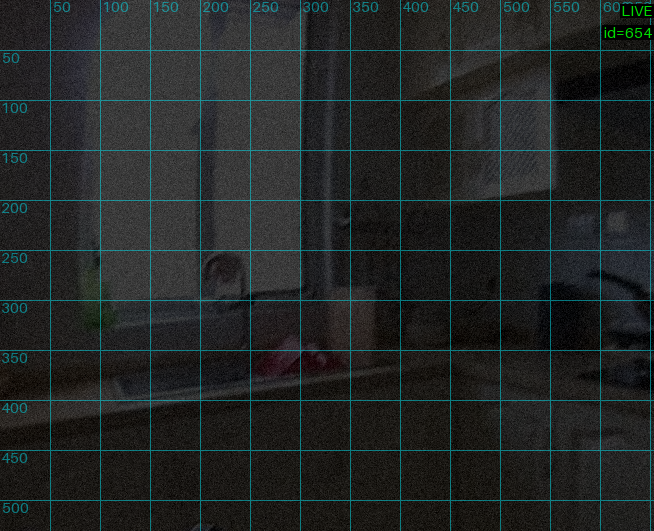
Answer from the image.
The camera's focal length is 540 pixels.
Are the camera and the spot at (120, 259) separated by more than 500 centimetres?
no
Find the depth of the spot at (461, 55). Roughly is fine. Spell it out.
one hundred eighty-four centimetres
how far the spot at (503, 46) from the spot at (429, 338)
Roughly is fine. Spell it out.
one hundred nine centimetres
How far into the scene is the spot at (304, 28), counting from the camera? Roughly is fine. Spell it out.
two hundred twenty-five centimetres
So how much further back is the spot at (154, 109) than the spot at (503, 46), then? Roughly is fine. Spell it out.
thirty-three centimetres
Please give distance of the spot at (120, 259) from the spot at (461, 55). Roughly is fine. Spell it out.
one hundred forty-one centimetres
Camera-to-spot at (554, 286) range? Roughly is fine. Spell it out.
one hundred seventy-six centimetres
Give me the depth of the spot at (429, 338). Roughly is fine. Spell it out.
one hundred ninety-eight centimetres
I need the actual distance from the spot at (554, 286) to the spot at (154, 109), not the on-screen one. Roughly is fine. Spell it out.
one hundred sixty-three centimetres
